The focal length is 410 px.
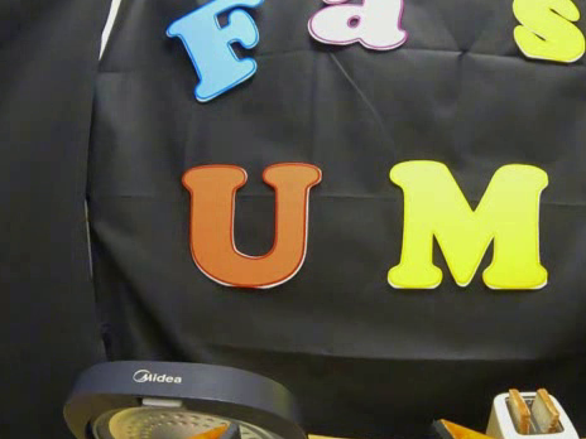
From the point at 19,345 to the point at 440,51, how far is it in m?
1.152

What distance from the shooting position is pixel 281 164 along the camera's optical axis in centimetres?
83.3

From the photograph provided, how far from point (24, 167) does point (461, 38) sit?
989mm

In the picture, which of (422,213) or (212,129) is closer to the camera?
(422,213)

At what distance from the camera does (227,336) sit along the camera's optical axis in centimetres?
82.6

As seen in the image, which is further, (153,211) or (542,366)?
(153,211)

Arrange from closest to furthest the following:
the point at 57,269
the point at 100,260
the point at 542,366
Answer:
the point at 542,366
the point at 57,269
the point at 100,260

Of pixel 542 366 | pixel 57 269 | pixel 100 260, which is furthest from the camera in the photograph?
pixel 100 260

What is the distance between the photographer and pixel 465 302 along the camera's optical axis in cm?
74.0

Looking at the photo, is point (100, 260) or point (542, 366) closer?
point (542, 366)

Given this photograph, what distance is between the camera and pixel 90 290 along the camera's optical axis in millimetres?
866

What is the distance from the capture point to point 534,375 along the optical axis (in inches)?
26.75

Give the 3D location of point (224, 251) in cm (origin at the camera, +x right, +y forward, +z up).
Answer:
(-14.6, 84.2, -7.5)

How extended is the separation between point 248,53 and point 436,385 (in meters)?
0.922

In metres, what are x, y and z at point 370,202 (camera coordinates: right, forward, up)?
(0.154, 0.797, 0.040)

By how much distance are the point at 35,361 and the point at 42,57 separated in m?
0.767

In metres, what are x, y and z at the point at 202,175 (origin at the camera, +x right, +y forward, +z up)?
(-0.197, 0.859, 0.109)

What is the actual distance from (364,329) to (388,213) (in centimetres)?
27.1

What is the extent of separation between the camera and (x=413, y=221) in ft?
2.541

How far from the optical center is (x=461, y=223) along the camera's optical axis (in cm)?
75.3

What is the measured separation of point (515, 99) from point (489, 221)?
1.004 ft

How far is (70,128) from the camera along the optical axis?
82.4cm

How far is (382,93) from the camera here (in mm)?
798
